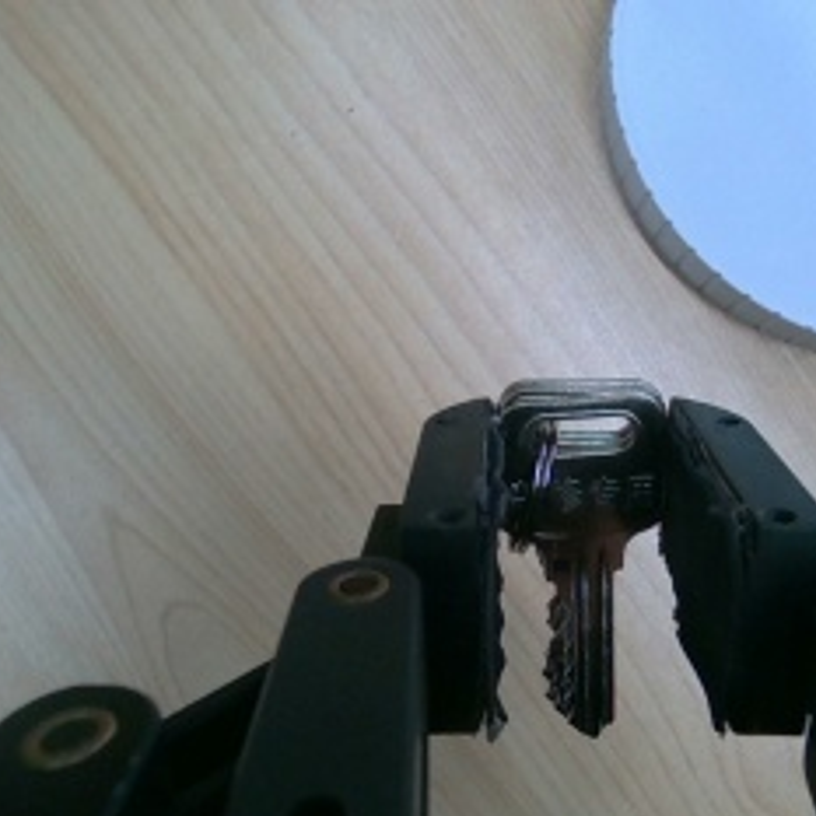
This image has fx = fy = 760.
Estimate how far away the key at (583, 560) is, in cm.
10.3
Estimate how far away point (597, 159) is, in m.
0.230
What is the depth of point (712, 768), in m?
0.215
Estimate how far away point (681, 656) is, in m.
0.218
